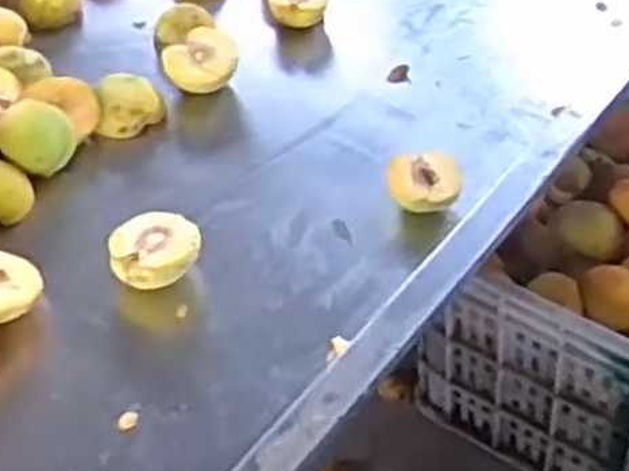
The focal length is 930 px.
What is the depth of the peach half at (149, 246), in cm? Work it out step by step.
Edge pixels: (106, 245), (201, 245)
True size ≈ 6.7 cm
Size in the image = 201 - 106 = 95 px
Depth = focal length * true size / size in the image = 930 * 6.7 / 95 = 65.6 cm
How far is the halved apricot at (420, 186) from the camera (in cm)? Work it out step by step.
Edge pixels: (386, 180), (464, 180)
True size ≈ 6.1 cm
Size in the image = 464 - 386 = 78 px
Depth = focal length * true size / size in the image = 930 * 6.1 / 78 = 72.7 cm
